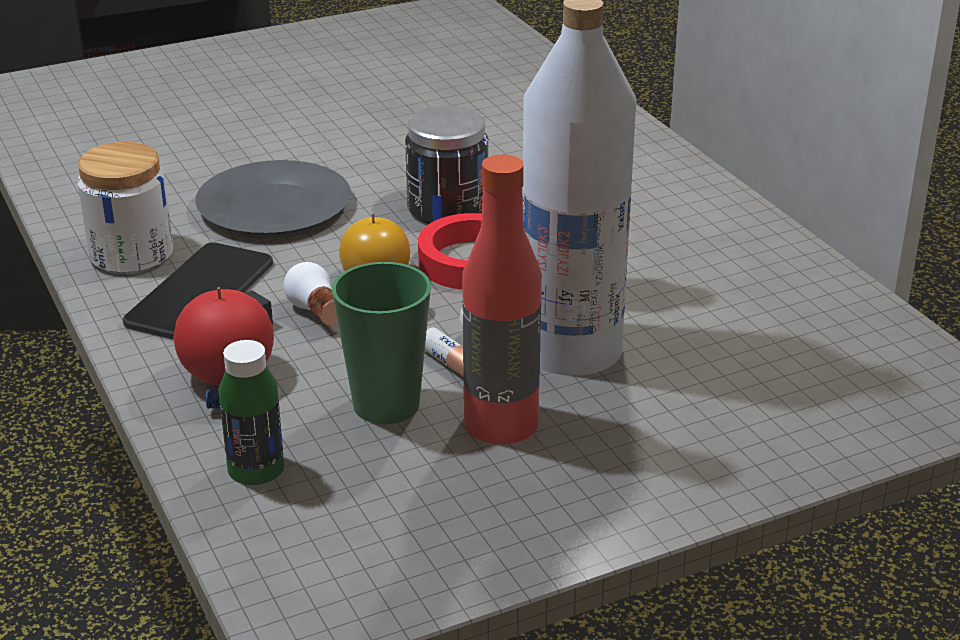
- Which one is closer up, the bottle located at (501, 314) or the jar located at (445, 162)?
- The bottle
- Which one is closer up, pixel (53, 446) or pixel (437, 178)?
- Pixel (437, 178)
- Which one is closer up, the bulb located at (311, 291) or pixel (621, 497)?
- Pixel (621, 497)
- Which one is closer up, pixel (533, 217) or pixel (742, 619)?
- Pixel (533, 217)
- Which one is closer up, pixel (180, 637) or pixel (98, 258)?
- Pixel (98, 258)
